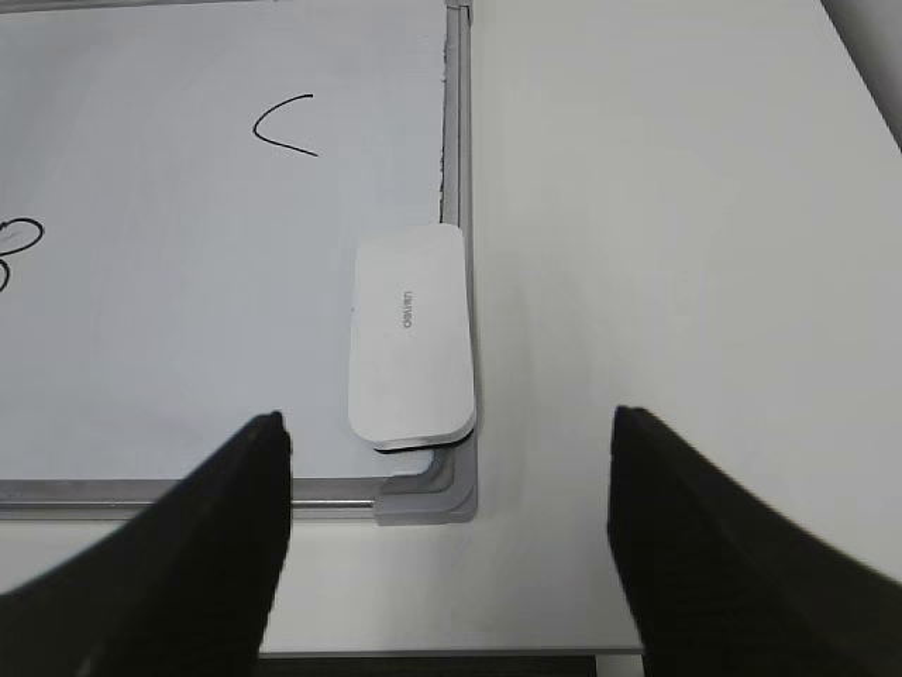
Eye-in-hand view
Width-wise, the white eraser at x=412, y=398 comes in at 5.9 centimeters.
